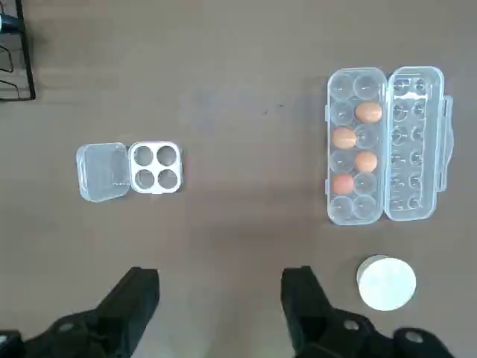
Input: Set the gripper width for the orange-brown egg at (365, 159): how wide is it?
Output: 4.1 centimetres
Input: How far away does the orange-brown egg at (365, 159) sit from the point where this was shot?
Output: 54.5 centimetres
